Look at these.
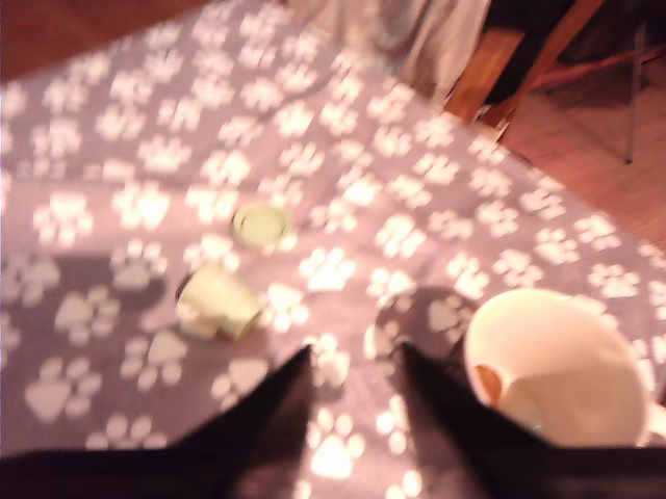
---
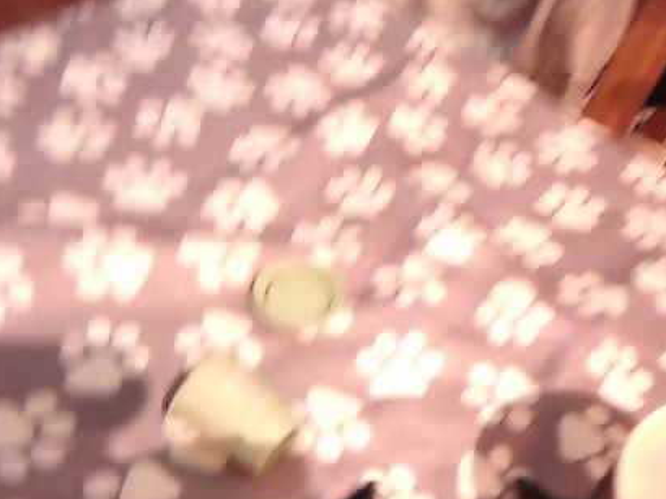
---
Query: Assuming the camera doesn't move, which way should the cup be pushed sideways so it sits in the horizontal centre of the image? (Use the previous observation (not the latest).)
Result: right
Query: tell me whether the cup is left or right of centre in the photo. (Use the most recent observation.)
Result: left
